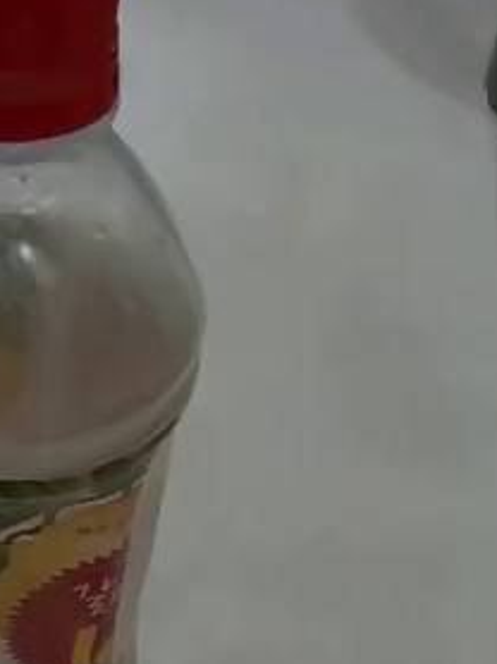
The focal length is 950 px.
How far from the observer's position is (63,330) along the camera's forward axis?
133 millimetres

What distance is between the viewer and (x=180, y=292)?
0.498 ft

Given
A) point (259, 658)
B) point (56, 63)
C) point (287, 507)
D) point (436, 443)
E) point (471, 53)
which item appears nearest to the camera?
point (56, 63)

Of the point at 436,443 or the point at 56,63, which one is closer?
the point at 56,63

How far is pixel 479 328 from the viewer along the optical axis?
40.9cm

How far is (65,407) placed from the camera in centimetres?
13.6

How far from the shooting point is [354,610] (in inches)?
11.61

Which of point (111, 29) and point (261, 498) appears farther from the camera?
point (261, 498)

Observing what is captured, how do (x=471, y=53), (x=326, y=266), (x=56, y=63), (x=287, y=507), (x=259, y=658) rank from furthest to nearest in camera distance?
(x=471, y=53), (x=326, y=266), (x=287, y=507), (x=259, y=658), (x=56, y=63)

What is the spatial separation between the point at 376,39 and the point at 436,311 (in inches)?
9.28

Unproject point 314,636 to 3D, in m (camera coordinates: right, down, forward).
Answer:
(0.021, 0.094, 0.285)

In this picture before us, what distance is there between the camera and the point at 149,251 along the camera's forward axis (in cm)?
14.3

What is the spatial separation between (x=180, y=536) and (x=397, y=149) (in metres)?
0.270

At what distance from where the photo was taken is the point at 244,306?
0.393 meters

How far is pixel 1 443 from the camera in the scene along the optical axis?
13.4 centimetres

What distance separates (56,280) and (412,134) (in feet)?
1.339

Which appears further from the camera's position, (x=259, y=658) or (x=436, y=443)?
(x=436, y=443)

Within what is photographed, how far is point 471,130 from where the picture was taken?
527 millimetres

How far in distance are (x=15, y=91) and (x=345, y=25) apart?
50.6cm

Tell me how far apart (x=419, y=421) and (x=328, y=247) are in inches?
4.05

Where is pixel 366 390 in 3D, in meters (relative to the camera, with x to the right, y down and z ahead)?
(0.045, 0.023, 0.370)

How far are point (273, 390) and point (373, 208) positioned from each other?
0.135 m

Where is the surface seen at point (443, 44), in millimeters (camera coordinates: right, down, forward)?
(111, -165, 593)
